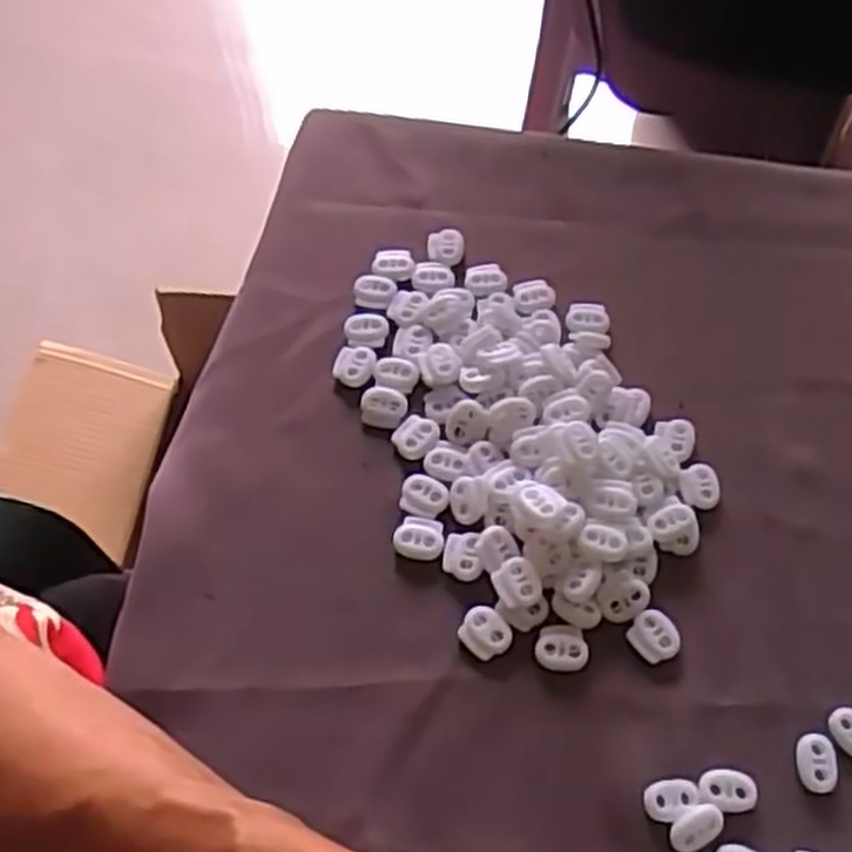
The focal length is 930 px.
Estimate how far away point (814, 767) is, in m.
0.37
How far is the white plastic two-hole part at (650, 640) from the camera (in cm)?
39.9
